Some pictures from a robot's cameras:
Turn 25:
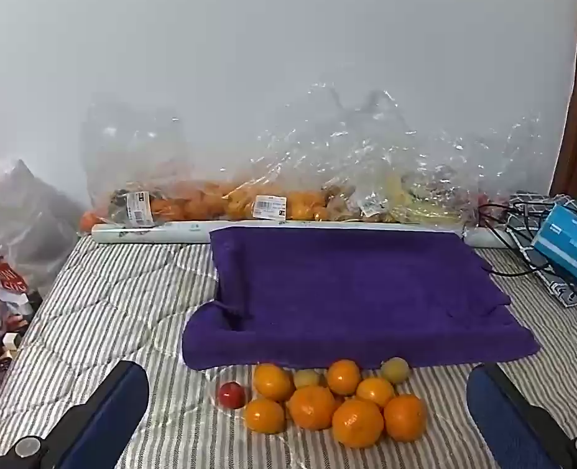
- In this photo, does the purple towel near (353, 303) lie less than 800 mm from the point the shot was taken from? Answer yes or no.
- Yes.
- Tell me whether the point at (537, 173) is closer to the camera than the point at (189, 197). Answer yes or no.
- No.
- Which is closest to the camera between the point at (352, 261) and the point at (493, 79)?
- The point at (352, 261).
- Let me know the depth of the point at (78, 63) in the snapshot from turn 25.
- 548 mm.
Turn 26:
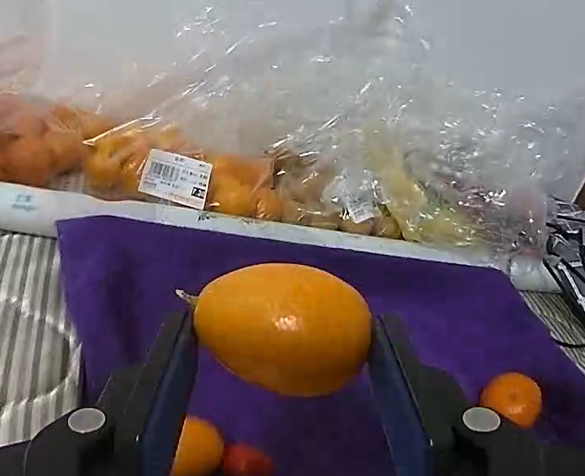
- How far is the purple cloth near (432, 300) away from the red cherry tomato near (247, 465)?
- 227 mm.
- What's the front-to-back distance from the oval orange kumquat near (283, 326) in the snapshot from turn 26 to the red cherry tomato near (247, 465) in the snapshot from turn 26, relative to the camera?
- 105 mm.
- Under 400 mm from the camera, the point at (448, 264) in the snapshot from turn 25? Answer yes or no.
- No.
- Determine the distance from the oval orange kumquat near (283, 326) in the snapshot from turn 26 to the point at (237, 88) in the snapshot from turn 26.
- 329 mm.
